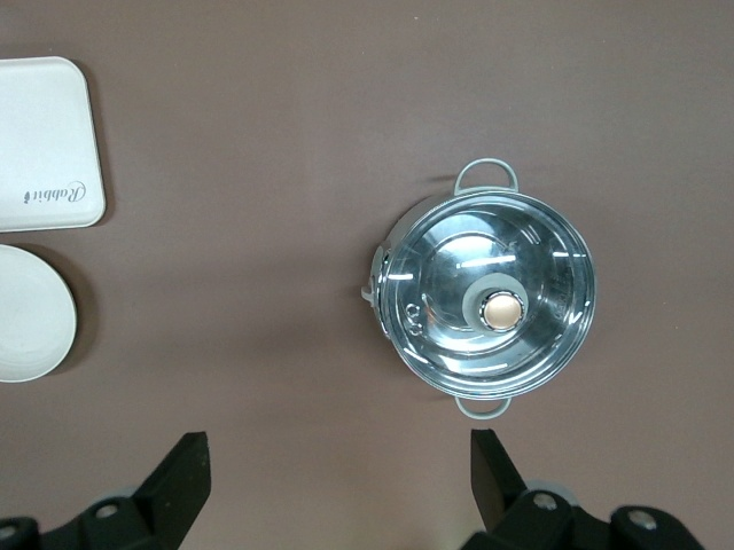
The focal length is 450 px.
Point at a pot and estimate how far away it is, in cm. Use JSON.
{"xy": [487, 300], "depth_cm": 45.0}
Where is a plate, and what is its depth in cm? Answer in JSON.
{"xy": [29, 315], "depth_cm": 63.0}
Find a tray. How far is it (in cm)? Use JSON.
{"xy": [46, 142], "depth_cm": 59.3}
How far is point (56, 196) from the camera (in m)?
0.604
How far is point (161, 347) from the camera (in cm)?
64.5
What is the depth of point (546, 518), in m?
0.098
